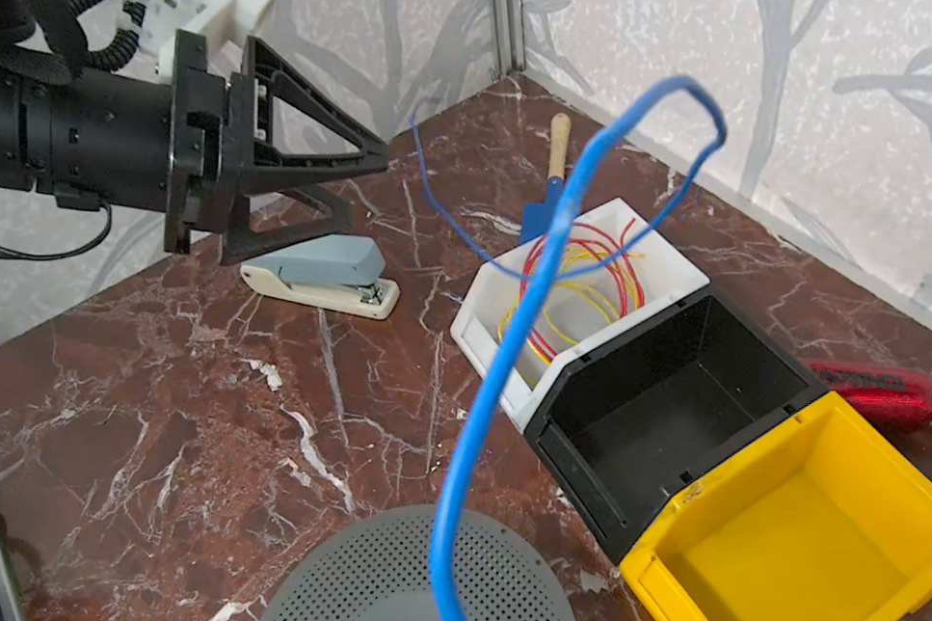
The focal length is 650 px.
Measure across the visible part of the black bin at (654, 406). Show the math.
True size ≈ 18.4 cm
Edges: (562, 488), (757, 329)
Size in pixels = √((757 − 562)² + (488 − 329)²) = 252 px
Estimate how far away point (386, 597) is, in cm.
39.9
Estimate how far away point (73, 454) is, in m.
0.56
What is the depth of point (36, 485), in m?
0.55
